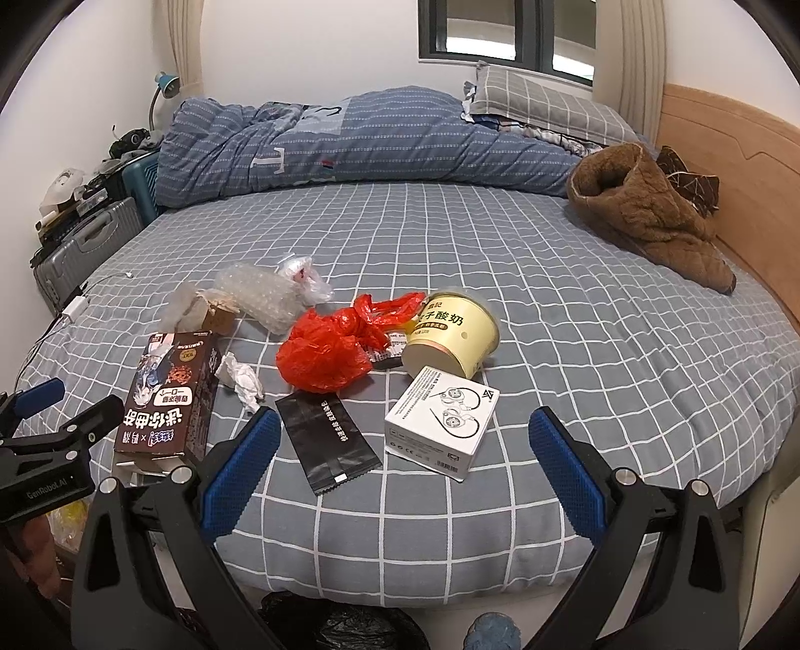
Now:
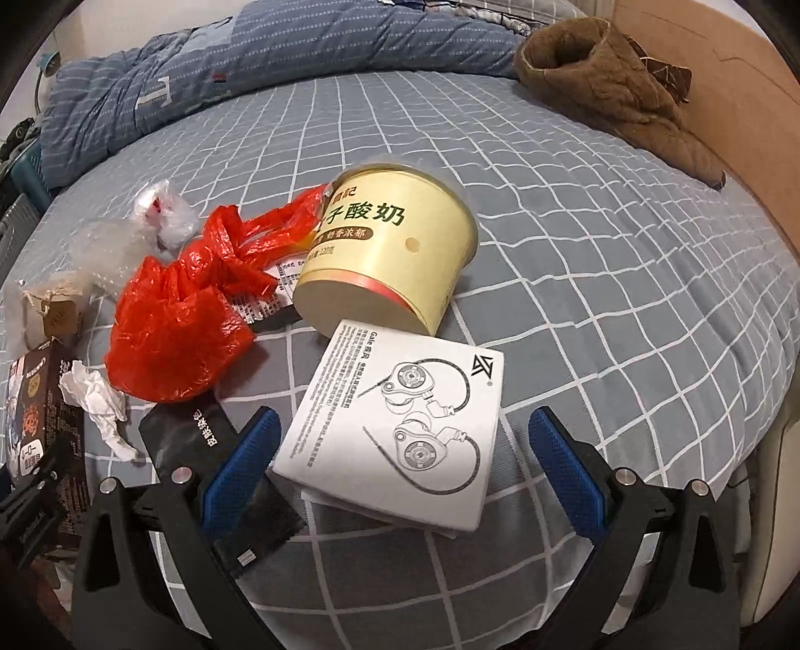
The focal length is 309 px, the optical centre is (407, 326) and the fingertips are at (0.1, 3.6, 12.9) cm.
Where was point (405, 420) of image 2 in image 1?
[449, 408]
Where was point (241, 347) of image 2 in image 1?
[363, 372]
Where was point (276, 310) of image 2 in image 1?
[384, 358]
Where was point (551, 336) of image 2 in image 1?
[536, 396]
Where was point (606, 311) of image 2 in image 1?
[582, 388]
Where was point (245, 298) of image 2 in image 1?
[366, 347]
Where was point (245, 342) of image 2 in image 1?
[366, 370]
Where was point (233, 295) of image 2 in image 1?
[362, 344]
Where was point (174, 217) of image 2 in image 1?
[315, 285]
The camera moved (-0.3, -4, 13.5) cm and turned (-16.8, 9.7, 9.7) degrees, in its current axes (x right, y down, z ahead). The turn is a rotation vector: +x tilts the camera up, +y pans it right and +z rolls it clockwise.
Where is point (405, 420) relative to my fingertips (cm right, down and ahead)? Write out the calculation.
Same point in image 1: (449, 408)
Lens distortion: small
Without the rotation = (449, 408) rotated by (16.8, -9.7, -9.7) degrees = (401, 312)
Disparity in y = 312 - 420 = -108 px
Pixels from centre = 312 - 326 = -14 px
Depth = (focal length * move down - pixels from centre * move ahead) / disparity = (309 * (-4) - (-14) * 13.5) / (-108) = (-1236 - (-189)) / (-108) = -1047 / (-108) = 9.7 cm
Right of the camera = (x - centre x) * depth / focal length = (405 - 407) * 9.7 / 309 = -0.1 cm
Down from the camera = (y - centre y) * depth / focal length = (420 - 326) * 9.7 / 309 = 3.0 cm
From the fingertips = (right, down, depth) - fingertips = (-0.1, 3.0, 9.7) - (0.1, 3.6, 12.9) = (-0.2, -0.6, -3.2) cm
Between the fingers? maybe
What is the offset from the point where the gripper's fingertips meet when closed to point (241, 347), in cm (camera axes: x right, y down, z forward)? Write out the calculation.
Same point in image 1: (363, 372)
Lens distortion: too large to triangulate
Depth by eye ~ 13.7 cm
Right of the camera ~ -8.2 cm
Down from the camera ~ 1.0 cm
From the fingertips = (right, down, depth) - fingertips = (-8.2, 1.0, 13.7) - (0.1, 3.6, 12.9) = (-8.3, -2.6, 0.8) cm
Between the fingers? no
